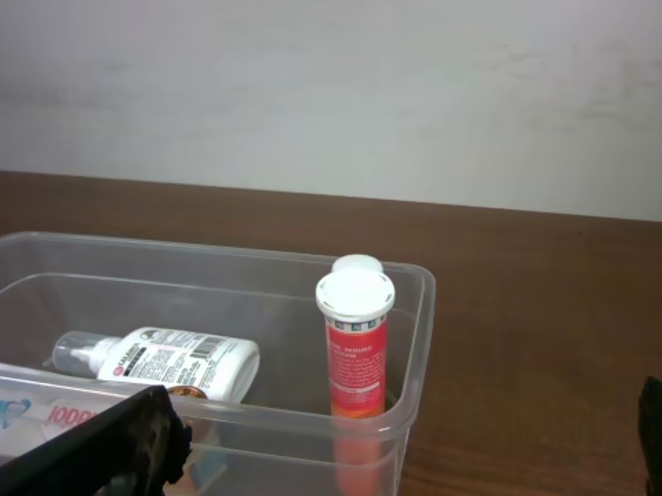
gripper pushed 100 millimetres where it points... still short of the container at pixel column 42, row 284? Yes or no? Yes
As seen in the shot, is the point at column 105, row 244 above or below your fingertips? Above
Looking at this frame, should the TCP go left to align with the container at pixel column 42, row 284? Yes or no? Yes
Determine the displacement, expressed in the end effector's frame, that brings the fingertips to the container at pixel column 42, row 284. 273 millimetres left; 100 millimetres down; 229 millimetres forward
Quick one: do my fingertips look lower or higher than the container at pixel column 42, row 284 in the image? Lower
